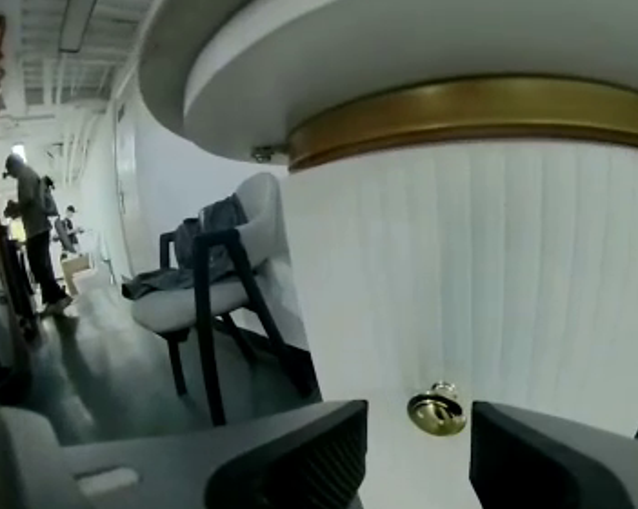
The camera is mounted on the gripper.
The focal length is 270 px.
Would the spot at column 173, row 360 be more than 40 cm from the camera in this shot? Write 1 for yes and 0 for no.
1
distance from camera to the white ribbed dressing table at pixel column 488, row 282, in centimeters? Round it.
About 8 cm.
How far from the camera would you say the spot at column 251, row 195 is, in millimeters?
About 1052 mm.
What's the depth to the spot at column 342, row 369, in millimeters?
About 130 mm.
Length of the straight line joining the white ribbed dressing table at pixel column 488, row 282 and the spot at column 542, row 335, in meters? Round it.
About 0.03 m.
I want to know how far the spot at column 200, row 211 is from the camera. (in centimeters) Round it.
About 113 cm.
